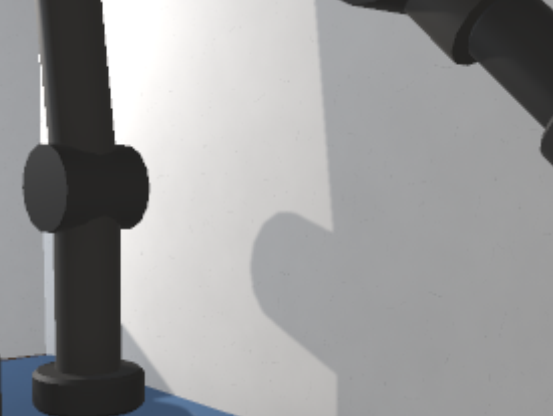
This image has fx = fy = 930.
| depth at pixel (x=113, y=292) | 82.0 cm |
| front-most of pixel (x=366, y=59), pixel (x=103, y=374) | Pixel (x=366, y=59) |
| estimated 3D distance, pixel (x=9, y=370) to pixel (x=113, y=292) | 23.2 cm |
| nearest to cam (pixel (x=310, y=316)|pixel (x=9, y=370)) | Pixel (x=310, y=316) |
